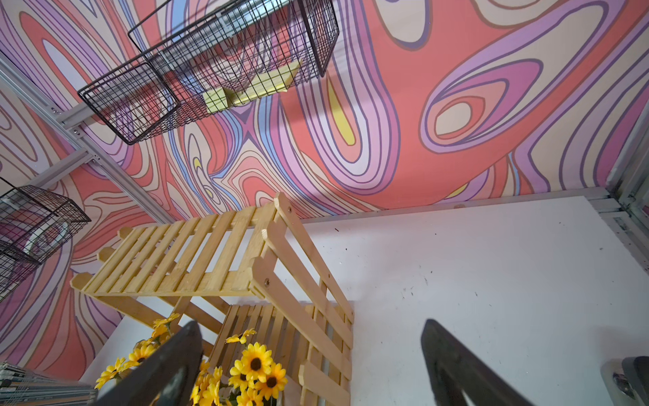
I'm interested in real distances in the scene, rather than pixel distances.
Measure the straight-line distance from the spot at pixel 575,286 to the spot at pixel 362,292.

12.6 in.

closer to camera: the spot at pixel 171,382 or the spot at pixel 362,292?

The spot at pixel 171,382.

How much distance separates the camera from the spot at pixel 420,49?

14.7 in.

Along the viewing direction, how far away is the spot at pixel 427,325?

3.8 in.

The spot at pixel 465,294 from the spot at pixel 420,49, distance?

15.3 in.

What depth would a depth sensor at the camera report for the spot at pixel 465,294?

15.1 in.

